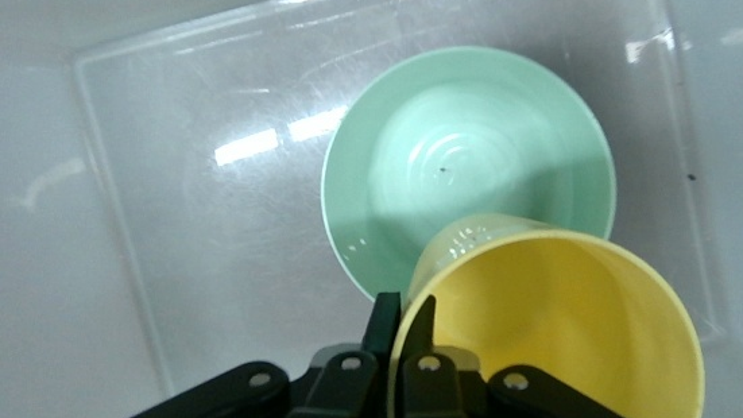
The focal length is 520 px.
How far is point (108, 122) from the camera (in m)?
0.267
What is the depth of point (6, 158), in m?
0.241
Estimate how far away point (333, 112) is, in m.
0.258
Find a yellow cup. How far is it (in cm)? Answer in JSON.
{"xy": [561, 302], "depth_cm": 19.8}
